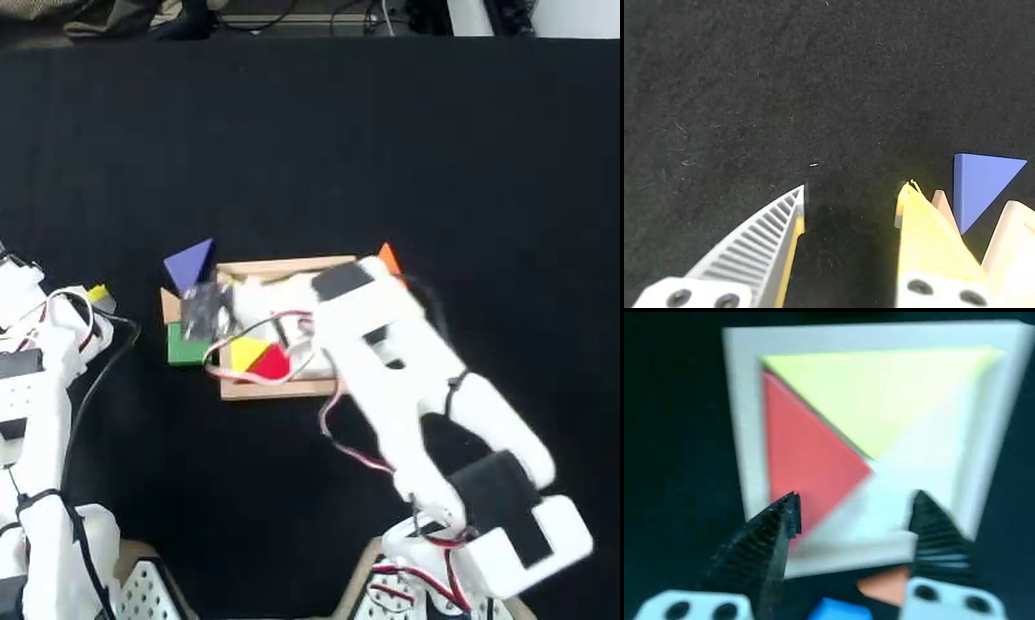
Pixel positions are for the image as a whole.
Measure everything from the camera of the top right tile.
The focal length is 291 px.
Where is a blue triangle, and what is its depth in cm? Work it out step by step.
Pixel: (980, 183)
Edges: (953, 162), (995, 198)
Span in the image = sqrt((995 - 953)**2 + (198 - 162)**2) = 55 px
Physical span ~ 3.2 cm
Distance = focal length * physical span / span in the image = 291 * 3.2 / 55 = 16.9 cm
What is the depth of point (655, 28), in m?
0.15
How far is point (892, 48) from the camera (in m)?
0.17
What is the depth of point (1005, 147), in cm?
18.6
